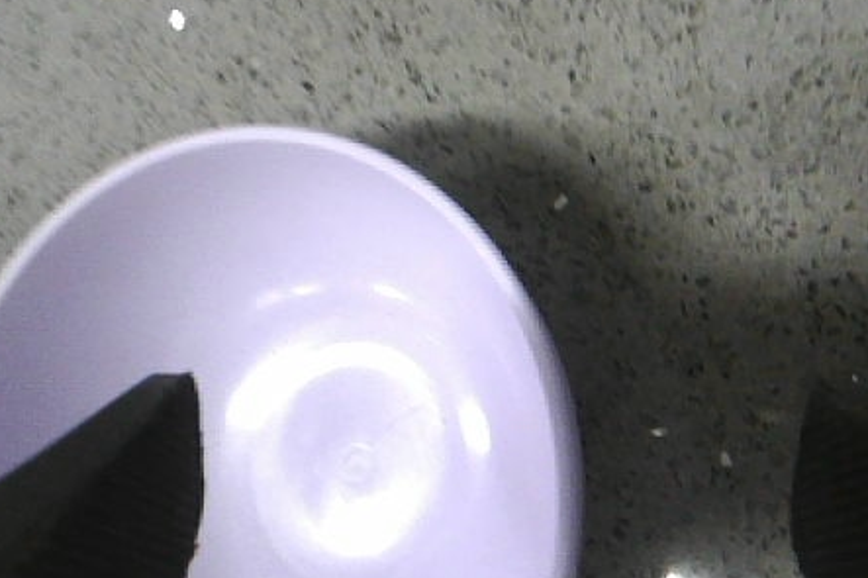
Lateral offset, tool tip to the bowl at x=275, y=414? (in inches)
left: 2.0
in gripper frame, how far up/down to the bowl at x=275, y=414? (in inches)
down: 2.0
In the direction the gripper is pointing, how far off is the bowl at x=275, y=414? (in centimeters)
8.6
